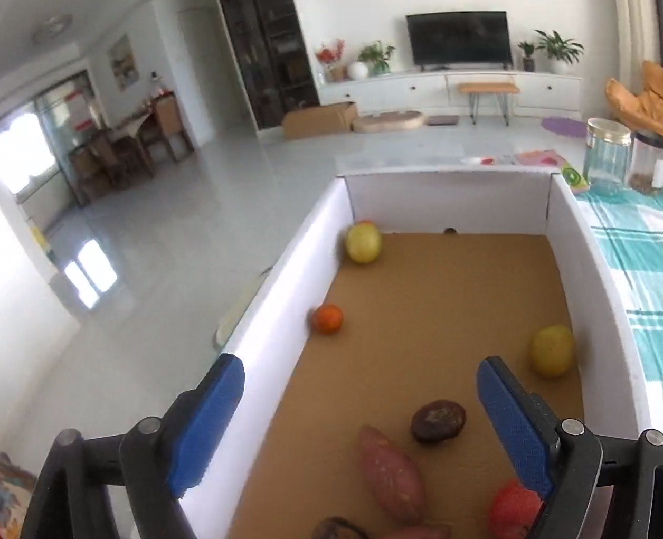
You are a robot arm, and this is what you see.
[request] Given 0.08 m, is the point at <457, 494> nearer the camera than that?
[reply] no
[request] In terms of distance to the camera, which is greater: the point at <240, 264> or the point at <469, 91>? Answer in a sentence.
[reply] Looking at the point at <240, 264> and the point at <469, 91>, the one further back is the point at <469, 91>.
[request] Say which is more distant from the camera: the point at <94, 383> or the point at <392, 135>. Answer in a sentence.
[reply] Of the point at <94, 383> and the point at <392, 135>, the more distant from the viewpoint is the point at <392, 135>.
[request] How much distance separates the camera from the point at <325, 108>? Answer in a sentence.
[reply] The camera sees the point at <325, 108> at a depth of 2.50 m.
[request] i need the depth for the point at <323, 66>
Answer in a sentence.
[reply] The distance from the camera to the point at <323, 66> is 2.61 m.
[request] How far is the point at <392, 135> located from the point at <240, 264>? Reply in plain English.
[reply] Straight-line distance, the point at <392, 135> to the point at <240, 264>: 1.50 m.
